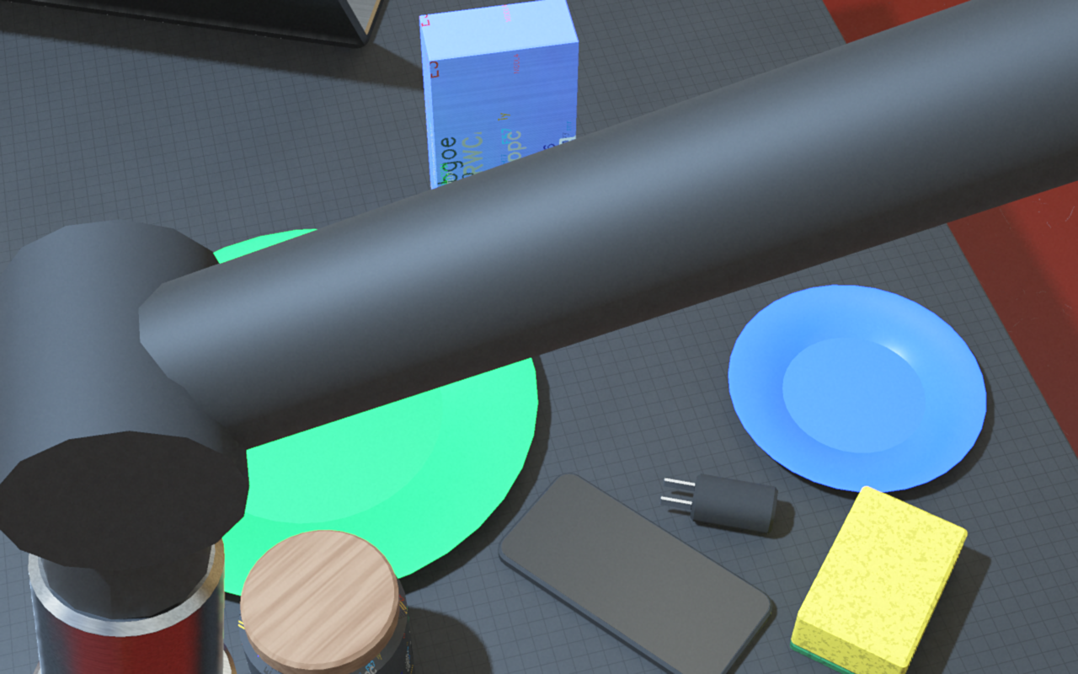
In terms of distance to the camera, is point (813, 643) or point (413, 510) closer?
point (813, 643)

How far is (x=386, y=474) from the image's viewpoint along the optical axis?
95.6 cm

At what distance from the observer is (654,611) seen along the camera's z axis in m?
0.898

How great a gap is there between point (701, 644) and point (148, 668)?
441 mm

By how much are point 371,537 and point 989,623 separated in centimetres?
34.5

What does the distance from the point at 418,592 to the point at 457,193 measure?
52.7cm

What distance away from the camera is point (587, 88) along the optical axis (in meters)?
1.161

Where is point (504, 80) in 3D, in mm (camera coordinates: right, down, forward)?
(-20, -146, 934)

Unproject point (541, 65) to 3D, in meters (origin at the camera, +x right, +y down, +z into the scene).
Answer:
(0.002, -0.154, 0.931)

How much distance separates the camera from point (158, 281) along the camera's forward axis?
44.5cm

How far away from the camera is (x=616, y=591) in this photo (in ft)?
2.970

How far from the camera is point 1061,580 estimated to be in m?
0.920

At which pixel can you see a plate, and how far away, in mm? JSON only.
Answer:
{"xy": [856, 388], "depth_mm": 996}

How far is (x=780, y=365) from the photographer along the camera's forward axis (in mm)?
1004

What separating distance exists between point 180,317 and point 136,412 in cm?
2.9

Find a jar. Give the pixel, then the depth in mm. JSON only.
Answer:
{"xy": [325, 609], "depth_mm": 795}

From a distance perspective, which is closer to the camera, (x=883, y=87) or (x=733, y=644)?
(x=883, y=87)

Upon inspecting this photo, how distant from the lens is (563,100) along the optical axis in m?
0.956

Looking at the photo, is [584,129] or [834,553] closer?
[834,553]
